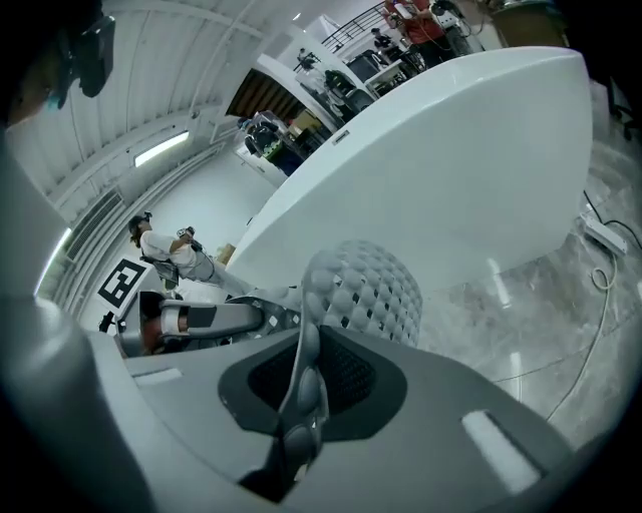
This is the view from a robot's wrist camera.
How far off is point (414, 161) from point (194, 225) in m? About 3.69 meters.
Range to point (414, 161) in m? 0.21 meters from the camera.
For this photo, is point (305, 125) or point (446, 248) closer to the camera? Point (446, 248) sits closer.
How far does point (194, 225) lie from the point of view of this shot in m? Close to 2.60 meters.
